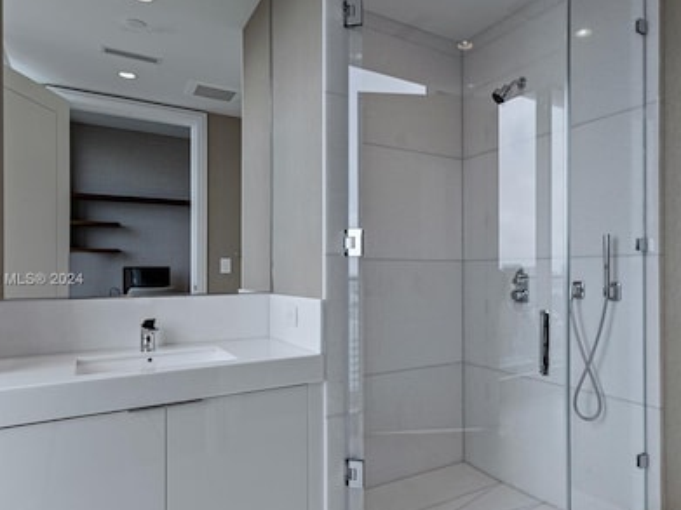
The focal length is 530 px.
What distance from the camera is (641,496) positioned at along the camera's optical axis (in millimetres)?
1975

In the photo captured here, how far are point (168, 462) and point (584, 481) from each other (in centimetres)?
149

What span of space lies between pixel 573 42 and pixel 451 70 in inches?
19.6

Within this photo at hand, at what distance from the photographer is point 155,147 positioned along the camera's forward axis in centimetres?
229

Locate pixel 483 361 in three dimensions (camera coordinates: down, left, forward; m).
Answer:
(0.46, -0.62, 2.19)

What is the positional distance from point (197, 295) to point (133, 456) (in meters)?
0.81

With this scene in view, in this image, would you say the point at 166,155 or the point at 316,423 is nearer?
the point at 316,423

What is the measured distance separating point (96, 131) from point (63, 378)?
3.34ft

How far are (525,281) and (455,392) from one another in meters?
0.57

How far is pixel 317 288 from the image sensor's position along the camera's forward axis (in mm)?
2027

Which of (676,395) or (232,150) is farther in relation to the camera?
(232,150)

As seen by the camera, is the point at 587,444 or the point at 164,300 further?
the point at 164,300

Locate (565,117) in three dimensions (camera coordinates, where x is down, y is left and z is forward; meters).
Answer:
(-0.53, -0.87, 1.94)

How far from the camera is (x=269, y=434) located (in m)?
1.84

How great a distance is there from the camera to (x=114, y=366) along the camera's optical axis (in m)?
1.98

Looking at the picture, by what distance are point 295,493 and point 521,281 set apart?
1182 mm

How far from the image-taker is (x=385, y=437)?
2.13 metres

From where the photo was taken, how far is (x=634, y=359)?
2009mm

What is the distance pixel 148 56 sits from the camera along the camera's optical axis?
231cm

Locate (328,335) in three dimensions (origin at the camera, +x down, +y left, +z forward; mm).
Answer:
(303, 35, 1987)

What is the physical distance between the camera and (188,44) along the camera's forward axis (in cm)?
235
